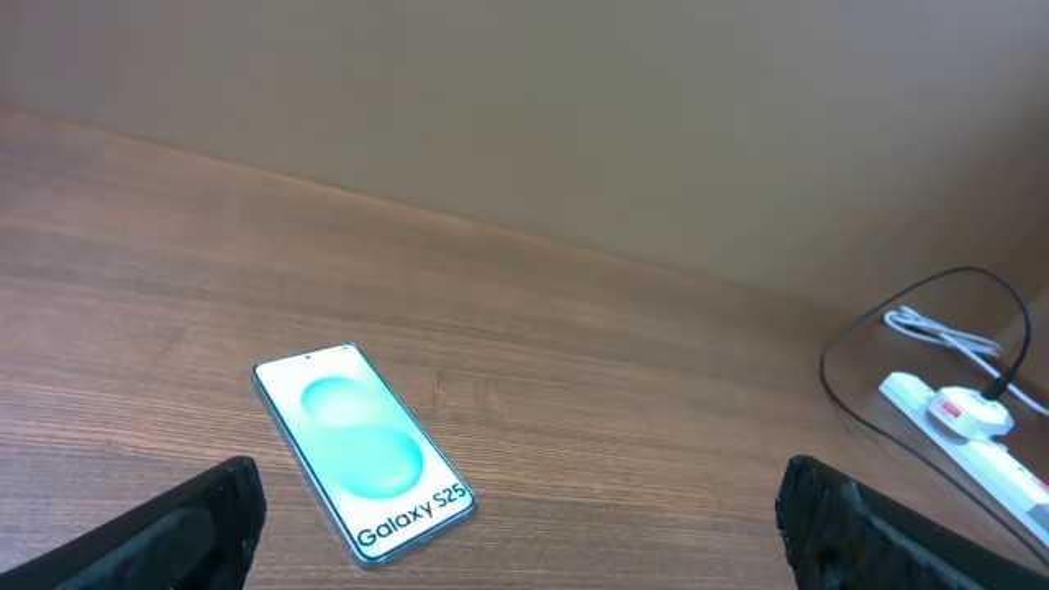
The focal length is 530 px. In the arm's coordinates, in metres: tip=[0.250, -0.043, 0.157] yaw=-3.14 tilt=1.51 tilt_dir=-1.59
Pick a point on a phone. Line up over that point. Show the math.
Phone: at (395, 492)
Going straight down, the gripper lands: below the picture
Offset right in the picture ≈ -0.014 m
Offset up in the picture ≈ 0.124 m
Picture right, in the arm's axes = (cos(yaw), sin(yaw)) = (cos(-3.14), sin(-3.14)) = (-1.000, -0.002)
Picture up, in the arm's axes = (-sin(yaw), cos(yaw)) = (0.002, -1.000)
Move = offset right · picture right + offset up · picture up = -0.014 · (-1.000, -0.002) + 0.124 · (0.002, -1.000) = (0.014, -0.124) m
Goal = tip + move = (0.250, -0.043) + (0.014, -0.124) = (0.264, -0.167) m
Distance to move = √(0.014² + (-0.124)²) = 0.125 m
Lined up before moving (within 0.02 m)? 0.125 ≥ 0.02, so no
